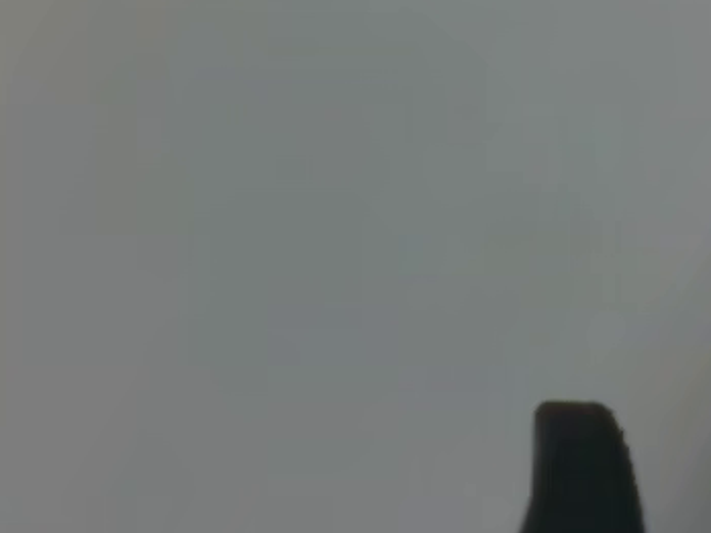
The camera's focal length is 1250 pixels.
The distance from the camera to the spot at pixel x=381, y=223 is 60.4 centimeters.
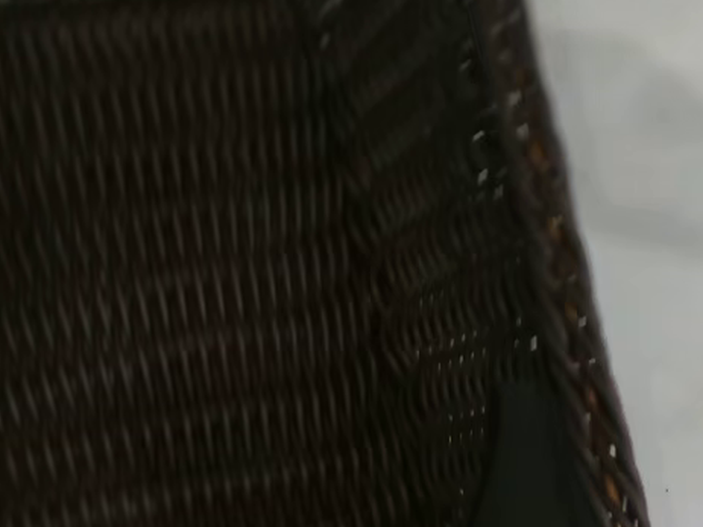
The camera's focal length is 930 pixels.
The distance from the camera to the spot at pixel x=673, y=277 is 35.8 centimeters.
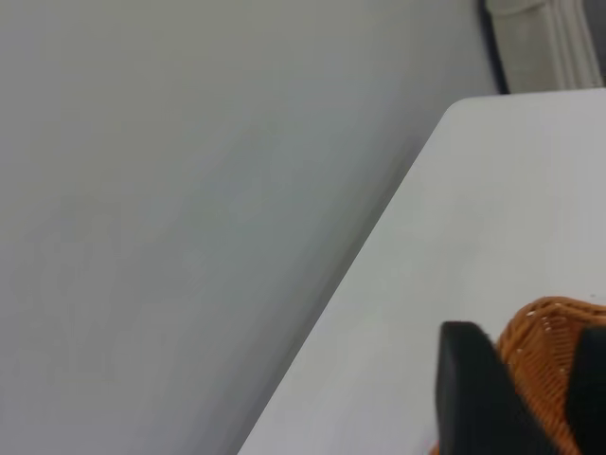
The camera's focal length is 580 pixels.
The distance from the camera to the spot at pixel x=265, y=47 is 73.6 centimeters.
